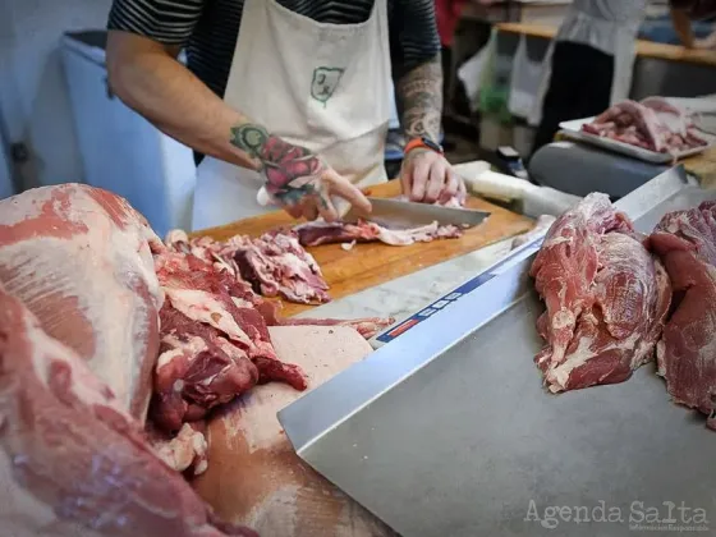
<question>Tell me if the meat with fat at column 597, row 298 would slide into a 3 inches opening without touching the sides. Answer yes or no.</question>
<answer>no</answer>
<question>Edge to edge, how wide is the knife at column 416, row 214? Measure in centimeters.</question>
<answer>About 3.7 centimeters across.</answer>
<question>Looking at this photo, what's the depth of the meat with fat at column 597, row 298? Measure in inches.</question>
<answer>About 45.3 inches.</answer>
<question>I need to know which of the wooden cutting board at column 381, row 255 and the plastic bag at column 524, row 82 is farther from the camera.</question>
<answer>It would be the plastic bag.</answer>
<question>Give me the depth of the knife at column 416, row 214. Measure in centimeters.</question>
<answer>Looks like 155.0 centimeters.</answer>
